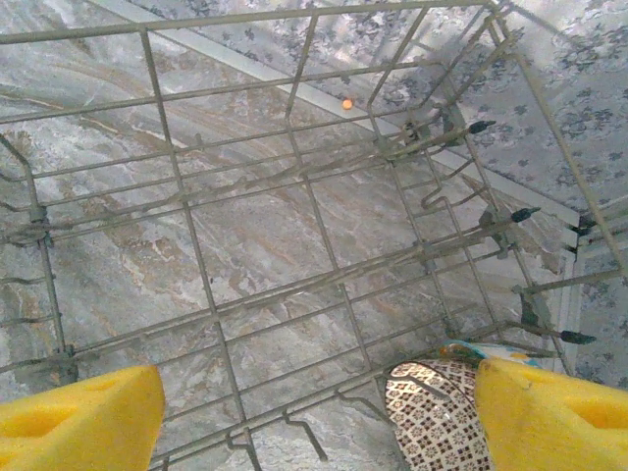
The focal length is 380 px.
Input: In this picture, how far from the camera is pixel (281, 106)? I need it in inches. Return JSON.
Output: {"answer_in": 16.5}
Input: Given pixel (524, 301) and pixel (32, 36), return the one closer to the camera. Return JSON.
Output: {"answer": "pixel (32, 36)"}
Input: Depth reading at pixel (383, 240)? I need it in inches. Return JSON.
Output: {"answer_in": 15.6}
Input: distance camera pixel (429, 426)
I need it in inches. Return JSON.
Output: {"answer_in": 12.6}
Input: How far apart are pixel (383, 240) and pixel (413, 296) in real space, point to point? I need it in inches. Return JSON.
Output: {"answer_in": 2.5}
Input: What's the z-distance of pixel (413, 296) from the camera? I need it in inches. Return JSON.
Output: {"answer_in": 15.2}
